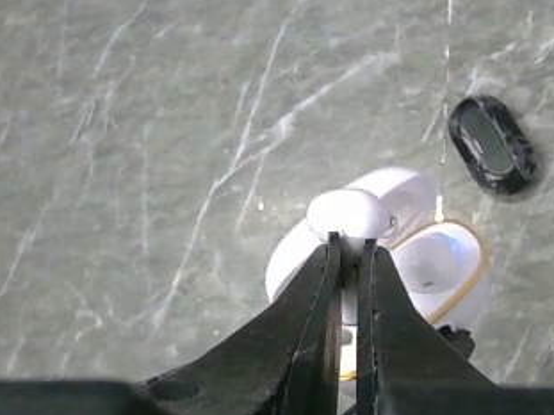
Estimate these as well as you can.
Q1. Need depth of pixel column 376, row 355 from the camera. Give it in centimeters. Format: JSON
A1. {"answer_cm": 8.9}

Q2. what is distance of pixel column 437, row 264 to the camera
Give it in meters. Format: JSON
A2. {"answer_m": 0.176}

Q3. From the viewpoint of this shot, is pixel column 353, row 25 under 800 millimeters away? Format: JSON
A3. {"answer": true}

